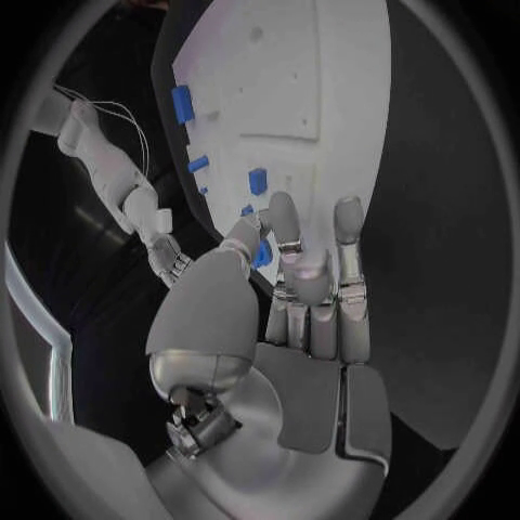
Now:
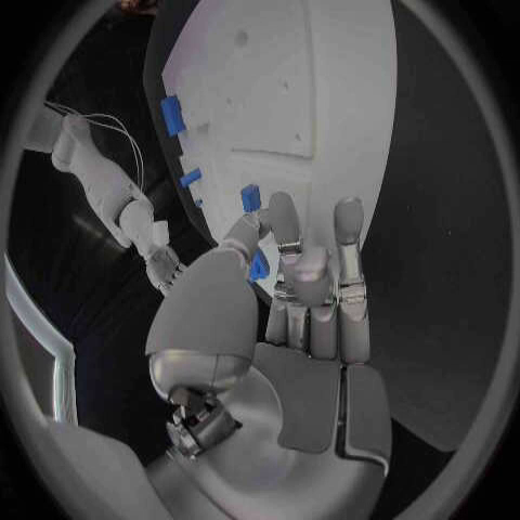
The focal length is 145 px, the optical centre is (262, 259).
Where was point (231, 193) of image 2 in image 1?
[237, 179]
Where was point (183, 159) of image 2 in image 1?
[190, 148]
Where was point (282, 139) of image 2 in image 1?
[289, 124]
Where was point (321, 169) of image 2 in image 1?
[325, 153]
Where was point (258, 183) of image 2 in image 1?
[265, 167]
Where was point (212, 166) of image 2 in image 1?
[220, 153]
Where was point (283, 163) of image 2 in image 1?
[289, 147]
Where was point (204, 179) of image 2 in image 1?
[210, 166]
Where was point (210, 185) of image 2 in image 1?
[217, 172]
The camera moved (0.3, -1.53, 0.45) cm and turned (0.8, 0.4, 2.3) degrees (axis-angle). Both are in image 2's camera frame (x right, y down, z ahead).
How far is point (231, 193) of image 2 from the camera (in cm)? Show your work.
Match in image 1: (237, 179)
Lens distortion: too large to triangulate
Depth by eye ≈ 20.5 cm
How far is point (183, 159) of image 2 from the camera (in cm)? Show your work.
Match in image 1: (190, 148)
Lens distortion: too large to triangulate
Depth by eye ≈ 27.8 cm
